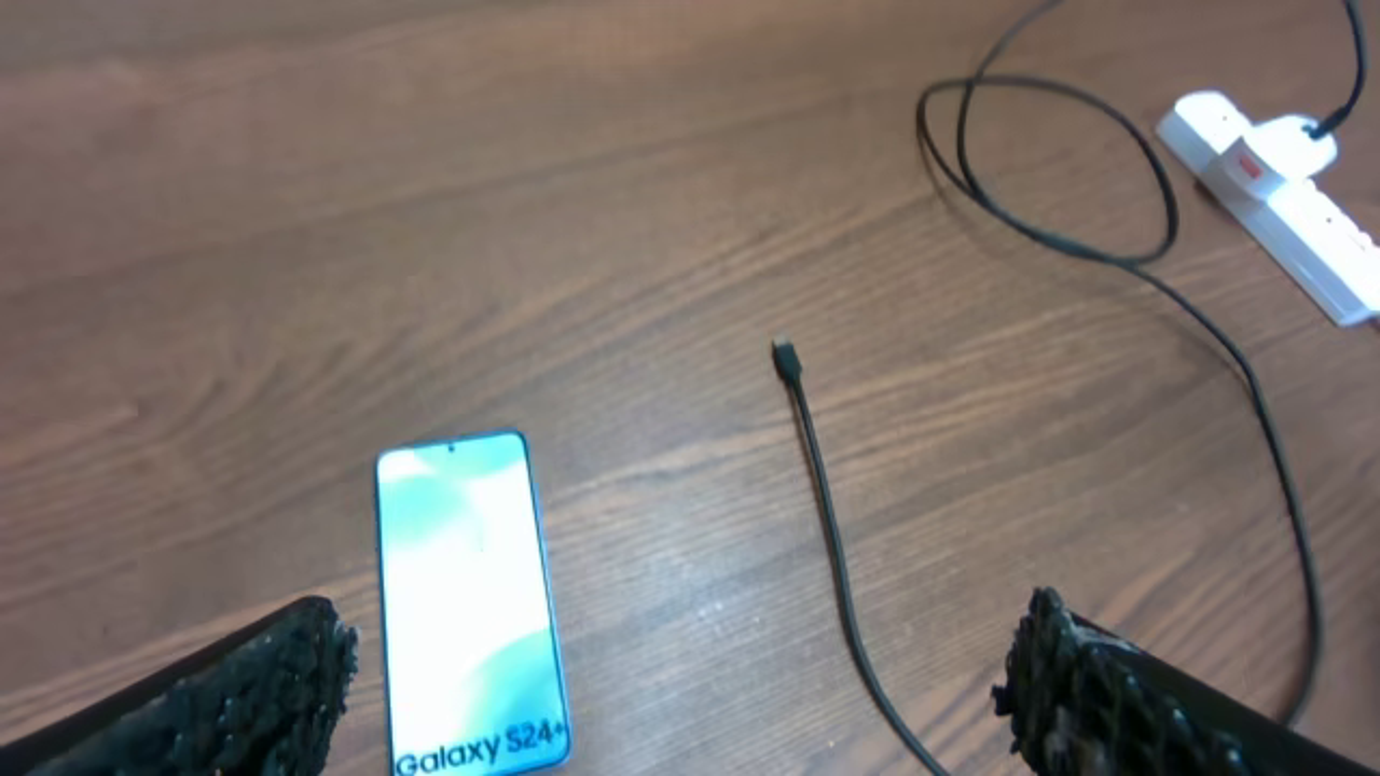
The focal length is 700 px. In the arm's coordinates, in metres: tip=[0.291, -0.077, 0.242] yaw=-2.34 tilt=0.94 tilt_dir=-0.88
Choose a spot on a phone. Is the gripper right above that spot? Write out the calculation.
Phone: at (471, 645)
Going straight down, the gripper lands at: (603, 716)
Gap right in the picture ≈ -0.061 m
Gap up in the picture ≈ 0.027 m
Picture right, in the arm's axes = (cos(yaw), sin(yaw)) = (cos(-2.34), sin(-2.34)) = (-0.696, -0.718)
Picture up, in the arm's axes = (-sin(yaw), cos(yaw)) = (0.718, -0.696)
Move = gap right · picture right + gap up · picture up = -0.061 · (-0.696, -0.718) + 0.027 · (0.718, -0.696) = (0.062, 0.025) m
Target = tip + move = (0.291, -0.077) + (0.062, 0.025) = (0.353, -0.052) m
Length of the move = √(0.062² + 0.025²) = 0.067 m
Lined up (within 0.02 m)? 0.067 ≥ 0.02, so no
